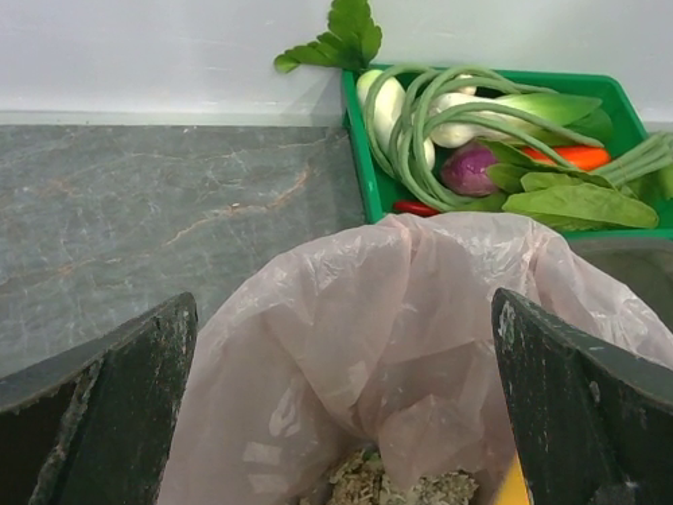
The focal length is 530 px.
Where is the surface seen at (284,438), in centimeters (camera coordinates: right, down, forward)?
(-3.0, 10.7, 30.8)

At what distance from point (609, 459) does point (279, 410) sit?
0.733ft

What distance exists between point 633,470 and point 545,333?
0.037 metres

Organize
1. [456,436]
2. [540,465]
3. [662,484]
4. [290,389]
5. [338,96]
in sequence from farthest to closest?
[338,96] > [456,436] > [290,389] > [540,465] > [662,484]

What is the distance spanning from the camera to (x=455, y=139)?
555mm

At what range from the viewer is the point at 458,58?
2.004 ft

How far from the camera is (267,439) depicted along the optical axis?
29.0cm

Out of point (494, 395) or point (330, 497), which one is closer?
point (494, 395)

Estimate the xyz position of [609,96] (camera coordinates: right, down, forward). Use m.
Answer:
(0.351, -0.201, 0.660)

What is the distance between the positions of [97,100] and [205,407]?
1.563 feet

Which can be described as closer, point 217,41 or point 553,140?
point 217,41

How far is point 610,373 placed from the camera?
0.085 m

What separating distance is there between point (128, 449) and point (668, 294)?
55.5 centimetres

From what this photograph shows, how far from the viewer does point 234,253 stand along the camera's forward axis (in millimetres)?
524

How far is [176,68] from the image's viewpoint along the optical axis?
566 mm

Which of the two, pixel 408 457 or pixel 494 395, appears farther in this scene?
pixel 408 457

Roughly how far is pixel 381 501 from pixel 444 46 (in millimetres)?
473

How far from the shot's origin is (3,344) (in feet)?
1.467

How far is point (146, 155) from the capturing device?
0.565m

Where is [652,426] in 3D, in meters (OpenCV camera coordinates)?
(0.044, 0.024, 0.072)

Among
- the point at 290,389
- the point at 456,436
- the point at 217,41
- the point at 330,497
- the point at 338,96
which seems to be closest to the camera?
the point at 290,389

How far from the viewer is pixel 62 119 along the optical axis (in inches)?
22.46

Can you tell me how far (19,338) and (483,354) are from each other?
38.6cm
